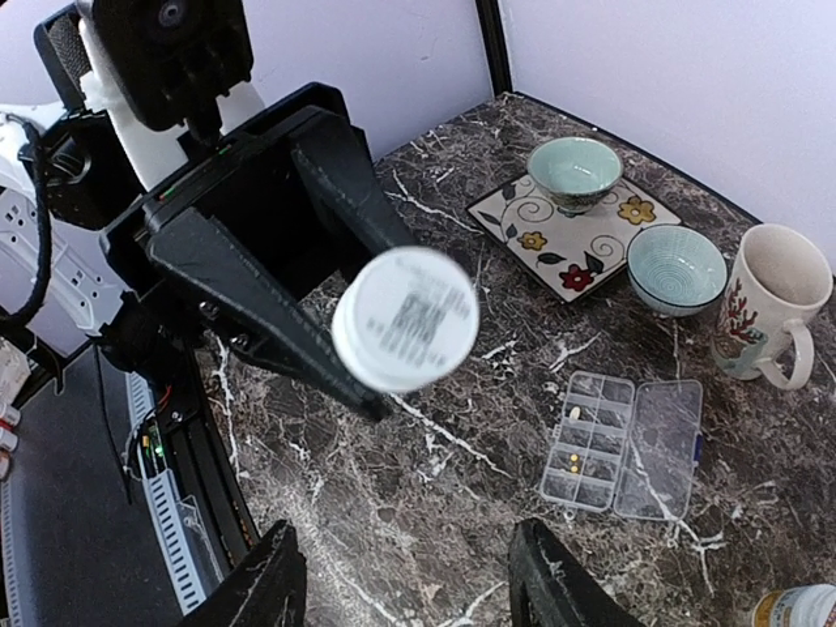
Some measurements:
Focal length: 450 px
Suppose the white cap near (404, 320) stays put and the flowered tile near (562, 242) is blown toward it. Would the flowered tile near (562, 242) drift to the right in the photo? no
If this image were shown on a transparent display and viewed from its back, is the flowered tile near (562, 242) to the left or right of the white cap near (404, 320)? left
